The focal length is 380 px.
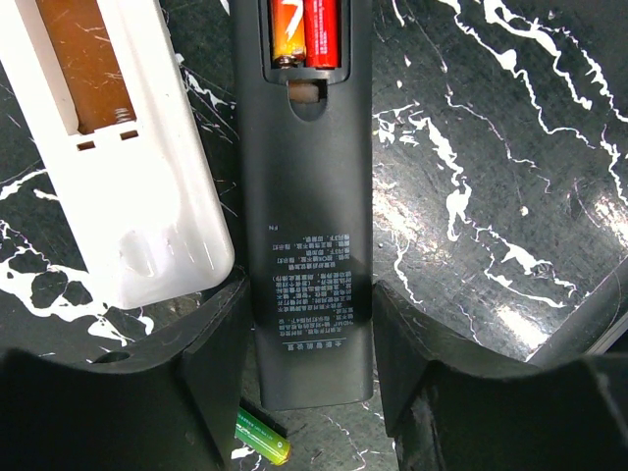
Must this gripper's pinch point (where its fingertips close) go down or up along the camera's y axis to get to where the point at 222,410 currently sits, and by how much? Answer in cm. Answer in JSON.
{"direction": "down", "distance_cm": 2.5}

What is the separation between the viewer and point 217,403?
0.09m

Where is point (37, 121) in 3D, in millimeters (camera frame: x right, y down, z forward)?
(-85, -36, 115)

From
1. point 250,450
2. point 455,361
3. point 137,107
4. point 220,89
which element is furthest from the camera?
point 250,450

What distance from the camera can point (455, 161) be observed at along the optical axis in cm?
15.0

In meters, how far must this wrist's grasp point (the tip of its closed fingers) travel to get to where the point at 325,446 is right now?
0.08

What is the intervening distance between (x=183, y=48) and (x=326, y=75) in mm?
53

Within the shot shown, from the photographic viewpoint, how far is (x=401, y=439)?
3.66 inches

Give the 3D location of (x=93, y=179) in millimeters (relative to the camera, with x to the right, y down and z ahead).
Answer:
(-70, -19, 120)

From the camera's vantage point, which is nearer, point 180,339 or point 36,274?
point 180,339

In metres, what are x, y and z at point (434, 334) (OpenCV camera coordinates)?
(0.028, 0.023, 0.092)

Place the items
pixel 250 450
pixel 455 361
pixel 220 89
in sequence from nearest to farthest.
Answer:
pixel 455 361
pixel 220 89
pixel 250 450

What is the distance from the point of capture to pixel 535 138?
15.2cm

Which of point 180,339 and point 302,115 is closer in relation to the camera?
point 180,339

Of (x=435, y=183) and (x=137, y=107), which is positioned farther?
(x=435, y=183)

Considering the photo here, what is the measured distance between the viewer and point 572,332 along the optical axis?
17.7 centimetres

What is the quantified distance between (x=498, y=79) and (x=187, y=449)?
0.513 feet

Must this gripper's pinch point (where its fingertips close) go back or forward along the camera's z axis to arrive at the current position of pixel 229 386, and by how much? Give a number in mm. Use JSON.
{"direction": "back", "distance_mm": 45}

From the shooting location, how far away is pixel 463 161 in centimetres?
15.1

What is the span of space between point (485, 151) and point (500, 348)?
89 millimetres

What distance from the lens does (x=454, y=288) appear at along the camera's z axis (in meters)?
0.16

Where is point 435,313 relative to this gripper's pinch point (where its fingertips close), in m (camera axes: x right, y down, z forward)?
(0.053, 0.013, 0.015)

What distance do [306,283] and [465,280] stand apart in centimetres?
7.2

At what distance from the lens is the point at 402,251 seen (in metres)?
0.16

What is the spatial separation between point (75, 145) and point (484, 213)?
0.493ft

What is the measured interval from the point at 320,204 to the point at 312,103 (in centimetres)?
3.3

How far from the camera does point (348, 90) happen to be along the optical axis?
0.398ft
